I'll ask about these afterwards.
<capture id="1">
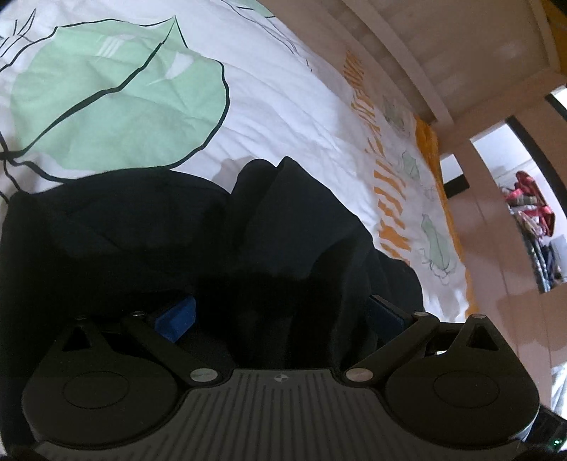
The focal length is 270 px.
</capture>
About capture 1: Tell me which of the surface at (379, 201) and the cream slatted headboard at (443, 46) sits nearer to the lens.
The surface at (379, 201).
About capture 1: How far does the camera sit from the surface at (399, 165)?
58.1 centimeters.
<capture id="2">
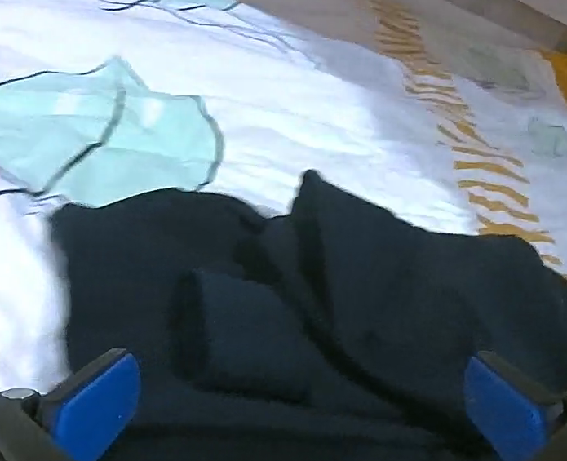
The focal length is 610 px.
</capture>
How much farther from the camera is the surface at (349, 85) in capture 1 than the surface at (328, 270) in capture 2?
21.6 centimeters.
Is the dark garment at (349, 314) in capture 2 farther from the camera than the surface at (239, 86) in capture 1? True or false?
True.
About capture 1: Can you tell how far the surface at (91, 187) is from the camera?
10.8 centimeters.
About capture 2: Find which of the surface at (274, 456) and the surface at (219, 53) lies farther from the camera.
The surface at (219, 53).
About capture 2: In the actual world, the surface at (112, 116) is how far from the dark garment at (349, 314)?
28.2 centimeters.
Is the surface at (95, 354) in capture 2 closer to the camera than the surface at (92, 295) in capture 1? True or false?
False.
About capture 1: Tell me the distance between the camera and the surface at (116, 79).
14.9 centimeters.
